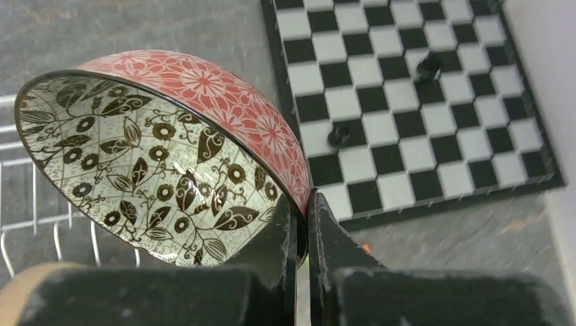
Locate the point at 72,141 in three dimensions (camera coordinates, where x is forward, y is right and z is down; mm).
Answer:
(157, -89, -9)

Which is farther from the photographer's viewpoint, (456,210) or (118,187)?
(456,210)

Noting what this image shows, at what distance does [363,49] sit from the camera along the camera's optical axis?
426mm

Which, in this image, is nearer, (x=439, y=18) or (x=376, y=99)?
(x=376, y=99)

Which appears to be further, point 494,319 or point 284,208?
point 284,208

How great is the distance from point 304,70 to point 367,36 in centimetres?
9.2

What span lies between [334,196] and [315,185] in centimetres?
2.3

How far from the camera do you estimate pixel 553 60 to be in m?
0.44

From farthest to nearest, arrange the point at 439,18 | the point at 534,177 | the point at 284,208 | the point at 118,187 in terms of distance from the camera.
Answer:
1. the point at 439,18
2. the point at 534,177
3. the point at 118,187
4. the point at 284,208

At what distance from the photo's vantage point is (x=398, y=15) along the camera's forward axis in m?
0.44

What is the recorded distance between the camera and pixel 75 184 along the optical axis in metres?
0.17

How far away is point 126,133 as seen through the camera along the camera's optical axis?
171mm

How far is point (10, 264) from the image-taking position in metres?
0.36

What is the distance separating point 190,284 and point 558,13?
556 mm

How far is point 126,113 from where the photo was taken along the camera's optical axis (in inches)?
6.47

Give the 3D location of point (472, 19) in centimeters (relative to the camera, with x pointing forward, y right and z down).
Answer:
(45.2, 23.7, -18.4)

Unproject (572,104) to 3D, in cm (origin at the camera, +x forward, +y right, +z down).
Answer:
(41.8, 34.2, -7.0)

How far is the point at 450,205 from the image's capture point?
390 mm

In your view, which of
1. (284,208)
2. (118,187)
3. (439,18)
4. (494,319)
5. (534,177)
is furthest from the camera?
(439,18)

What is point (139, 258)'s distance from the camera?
0.37 metres

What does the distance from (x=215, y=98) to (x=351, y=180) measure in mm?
293

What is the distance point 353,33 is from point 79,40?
31.2 centimetres

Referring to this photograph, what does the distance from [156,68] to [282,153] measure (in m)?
0.05
